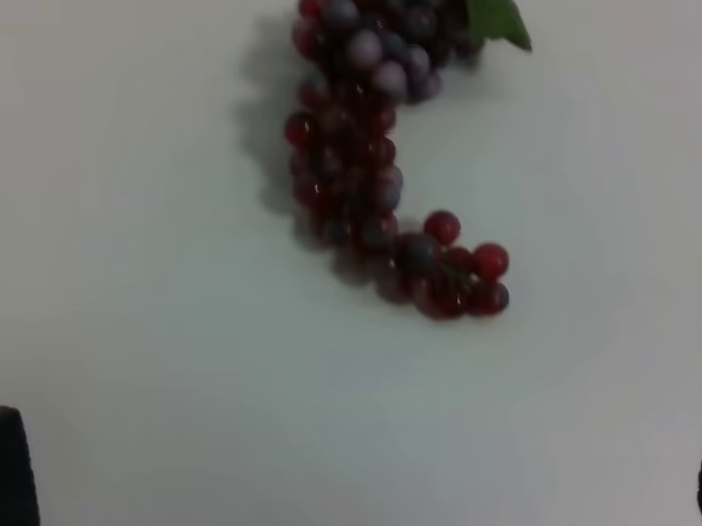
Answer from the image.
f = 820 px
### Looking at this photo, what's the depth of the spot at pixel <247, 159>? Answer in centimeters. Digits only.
43.0

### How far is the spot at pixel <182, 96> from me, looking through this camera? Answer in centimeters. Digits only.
44.4

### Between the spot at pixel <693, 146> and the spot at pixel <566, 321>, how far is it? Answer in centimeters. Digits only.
13.4

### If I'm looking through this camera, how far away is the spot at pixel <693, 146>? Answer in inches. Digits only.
17.9

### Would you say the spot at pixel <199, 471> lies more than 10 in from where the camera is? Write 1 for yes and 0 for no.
1

